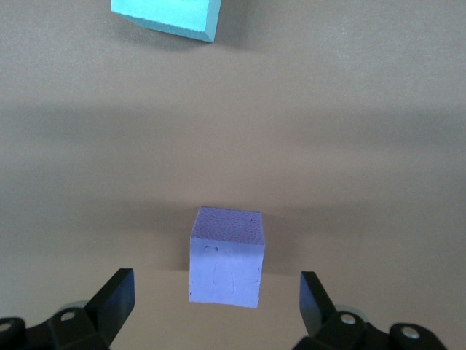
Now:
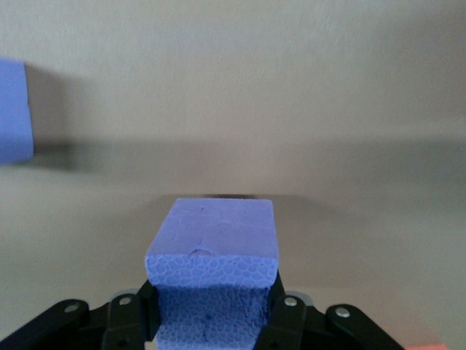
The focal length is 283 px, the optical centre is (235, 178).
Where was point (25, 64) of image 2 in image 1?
[263, 215]
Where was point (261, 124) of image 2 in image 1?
[408, 252]
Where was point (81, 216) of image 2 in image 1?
[276, 301]
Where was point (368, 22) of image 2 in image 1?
out of view
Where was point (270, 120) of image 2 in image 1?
[415, 250]
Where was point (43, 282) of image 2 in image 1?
[239, 339]
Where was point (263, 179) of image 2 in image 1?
[403, 282]
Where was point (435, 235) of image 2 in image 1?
out of view
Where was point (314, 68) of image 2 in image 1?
[450, 222]
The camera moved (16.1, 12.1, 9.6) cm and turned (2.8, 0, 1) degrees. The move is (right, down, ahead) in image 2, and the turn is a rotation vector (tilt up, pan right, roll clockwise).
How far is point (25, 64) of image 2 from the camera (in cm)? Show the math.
Same point in image 1: (263, 215)
Lens distortion: small
Corrected for the turn = (263, 215) rotated by (-2.8, 0, -1) degrees = (264, 229)
Shift in x = 264 - 25 = 239 px
Pixels from centre = 264 - 235 = 29 px
Depth = (focal length * move right - pixels from centre * move ahead) / shift = (283 * 16.1 - 29 * 9.6) / 239 = (4556.3 - 278.4) / 239 = 4277.9 / 239 = 17.9 cm
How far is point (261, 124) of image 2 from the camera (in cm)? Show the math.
Same point in image 1: (408, 252)
Lens distortion: small
Corrected for the turn = (408, 252) rotated by (-2.8, 0, -1) degrees = (412, 264)
Shift in x = 412 - 261 = 151 px
Pixels from centre = 412 - 235 = 177 px
Depth = (focal length * move right - pixels from centre * move ahead) / shift = (283 * 16.1 - 177 * 9.6) / 151 = (4556.3 - 1699.2) / 151 = 2857.1 / 151 = 18.9 cm
